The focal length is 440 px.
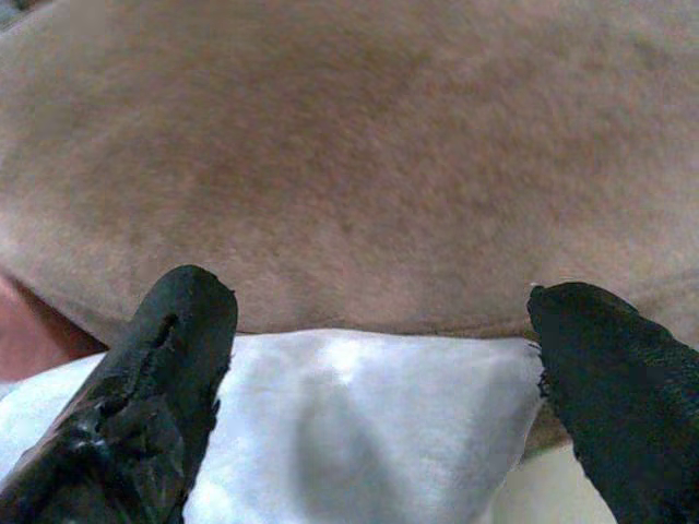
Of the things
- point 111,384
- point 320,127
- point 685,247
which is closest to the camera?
point 111,384

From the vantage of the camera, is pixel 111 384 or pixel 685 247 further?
pixel 685 247

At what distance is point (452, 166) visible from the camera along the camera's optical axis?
16.3 centimetres

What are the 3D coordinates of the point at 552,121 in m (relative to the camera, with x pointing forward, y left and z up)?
(0.160, -0.074, 0.049)

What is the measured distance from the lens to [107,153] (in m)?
0.218

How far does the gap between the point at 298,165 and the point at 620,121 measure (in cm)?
12.0

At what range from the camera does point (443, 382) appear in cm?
14.2

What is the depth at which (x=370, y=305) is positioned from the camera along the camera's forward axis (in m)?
0.162

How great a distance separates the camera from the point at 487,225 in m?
0.153

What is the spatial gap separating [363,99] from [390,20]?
50 mm

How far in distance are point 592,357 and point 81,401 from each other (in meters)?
0.083

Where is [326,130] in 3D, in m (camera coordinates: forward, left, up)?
(0.185, 0.010, 0.053)

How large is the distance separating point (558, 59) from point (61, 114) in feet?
0.807

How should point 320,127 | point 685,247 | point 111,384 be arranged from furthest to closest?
point 320,127 → point 685,247 → point 111,384

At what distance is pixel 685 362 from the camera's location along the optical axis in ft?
0.214

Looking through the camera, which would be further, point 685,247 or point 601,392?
point 685,247

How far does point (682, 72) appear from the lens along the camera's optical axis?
15.8 centimetres

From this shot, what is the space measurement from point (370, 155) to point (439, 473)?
11.5 cm

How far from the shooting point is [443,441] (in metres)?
0.130

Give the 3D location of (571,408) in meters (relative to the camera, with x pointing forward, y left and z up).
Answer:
(0.087, -0.044, -0.030)

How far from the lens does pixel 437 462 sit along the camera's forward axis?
12.8 cm

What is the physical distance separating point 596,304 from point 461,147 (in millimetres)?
96

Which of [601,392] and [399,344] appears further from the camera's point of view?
[399,344]
